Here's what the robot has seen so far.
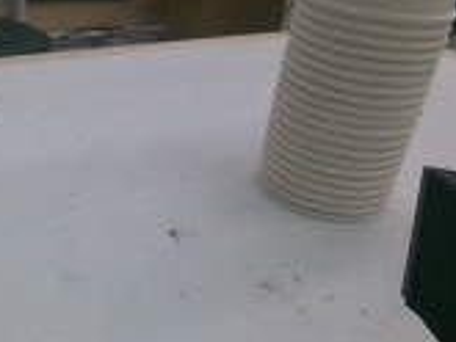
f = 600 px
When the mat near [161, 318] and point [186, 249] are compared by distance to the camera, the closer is the mat near [161, 318].
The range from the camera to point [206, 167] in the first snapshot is 35.3 cm.
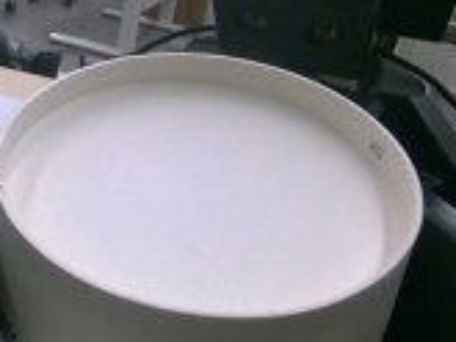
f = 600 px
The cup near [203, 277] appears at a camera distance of 7.9 cm.
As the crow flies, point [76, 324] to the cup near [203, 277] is 1.8 cm.
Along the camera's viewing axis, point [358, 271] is 8.5 cm out.
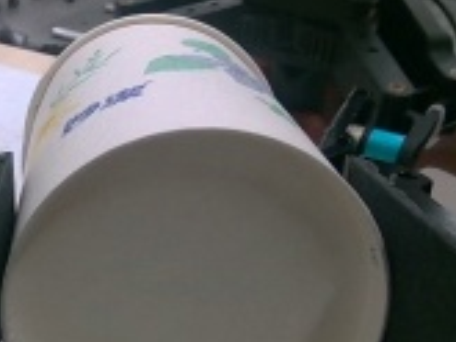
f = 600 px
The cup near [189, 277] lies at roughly 8.1 cm from the camera.
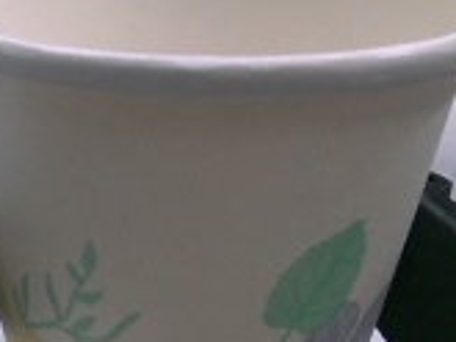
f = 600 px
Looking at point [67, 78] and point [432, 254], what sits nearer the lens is point [67, 78].
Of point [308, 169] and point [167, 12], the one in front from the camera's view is point [308, 169].
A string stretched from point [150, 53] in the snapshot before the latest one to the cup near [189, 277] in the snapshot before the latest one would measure 4.8 cm.
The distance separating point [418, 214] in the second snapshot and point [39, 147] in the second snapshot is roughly 5.8 cm.
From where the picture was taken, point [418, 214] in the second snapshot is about 8.8 cm away.
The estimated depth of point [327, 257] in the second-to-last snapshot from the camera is 8.4 cm.
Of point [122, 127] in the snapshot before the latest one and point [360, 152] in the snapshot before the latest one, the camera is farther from point [360, 152] in the snapshot before the latest one.
